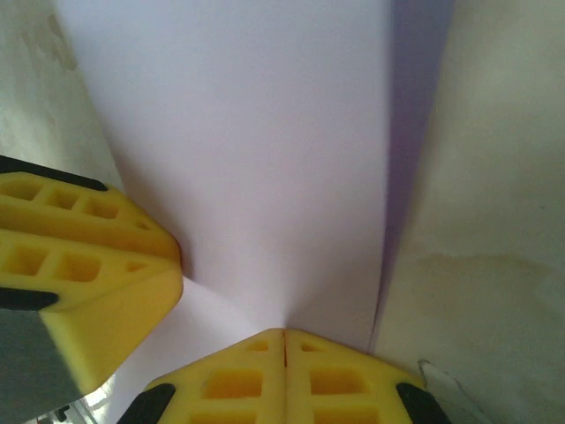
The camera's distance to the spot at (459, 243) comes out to 57 mm.
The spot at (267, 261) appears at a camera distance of 89 mm.
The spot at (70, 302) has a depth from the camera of 81 mm.
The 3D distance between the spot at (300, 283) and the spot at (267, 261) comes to 11 mm.
